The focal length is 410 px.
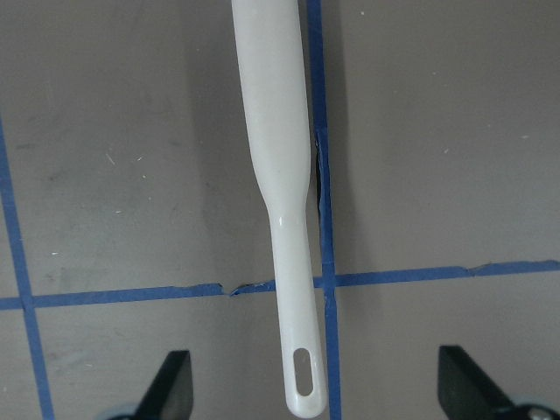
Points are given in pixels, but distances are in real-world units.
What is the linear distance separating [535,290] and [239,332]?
0.237 meters

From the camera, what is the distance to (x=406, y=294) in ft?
1.051

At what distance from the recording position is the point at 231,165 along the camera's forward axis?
30.2cm

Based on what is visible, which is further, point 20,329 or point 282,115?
point 20,329

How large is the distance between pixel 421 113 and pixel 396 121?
0.061 ft

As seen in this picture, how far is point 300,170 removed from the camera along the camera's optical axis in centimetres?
25.0

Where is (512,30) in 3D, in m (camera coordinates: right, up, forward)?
(0.164, 0.129, 0.287)

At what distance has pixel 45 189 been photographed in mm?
304

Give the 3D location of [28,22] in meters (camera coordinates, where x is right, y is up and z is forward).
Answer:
(-0.177, 0.133, 0.283)

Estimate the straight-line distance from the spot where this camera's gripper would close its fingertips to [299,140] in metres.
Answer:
0.133

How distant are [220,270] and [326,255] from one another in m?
0.084

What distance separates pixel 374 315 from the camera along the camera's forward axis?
1.060ft

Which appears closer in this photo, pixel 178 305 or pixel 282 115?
pixel 282 115

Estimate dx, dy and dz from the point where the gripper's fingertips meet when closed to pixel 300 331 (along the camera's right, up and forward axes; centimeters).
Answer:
(-0.1, -1.4, 8.2)

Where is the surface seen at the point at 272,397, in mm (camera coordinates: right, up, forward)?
(-7, -154, 335)

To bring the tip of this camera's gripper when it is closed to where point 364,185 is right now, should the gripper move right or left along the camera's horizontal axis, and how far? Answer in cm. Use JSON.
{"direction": "right", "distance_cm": 5.0}

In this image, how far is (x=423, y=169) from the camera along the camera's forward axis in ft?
0.996

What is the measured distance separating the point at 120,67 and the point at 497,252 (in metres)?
0.314

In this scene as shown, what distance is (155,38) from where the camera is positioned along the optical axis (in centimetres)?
28.6

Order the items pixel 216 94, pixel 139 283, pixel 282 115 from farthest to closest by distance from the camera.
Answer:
pixel 139 283 → pixel 216 94 → pixel 282 115

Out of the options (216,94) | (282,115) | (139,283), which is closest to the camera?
(282,115)

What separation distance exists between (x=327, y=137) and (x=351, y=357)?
17.7 cm

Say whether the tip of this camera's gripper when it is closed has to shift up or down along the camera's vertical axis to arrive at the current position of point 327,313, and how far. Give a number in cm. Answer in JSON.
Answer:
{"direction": "down", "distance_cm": 2.3}

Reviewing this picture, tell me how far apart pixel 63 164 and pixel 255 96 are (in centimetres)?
16.0

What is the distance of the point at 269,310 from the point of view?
12.67 inches

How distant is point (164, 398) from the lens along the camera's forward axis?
113 millimetres

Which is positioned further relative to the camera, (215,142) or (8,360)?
(8,360)
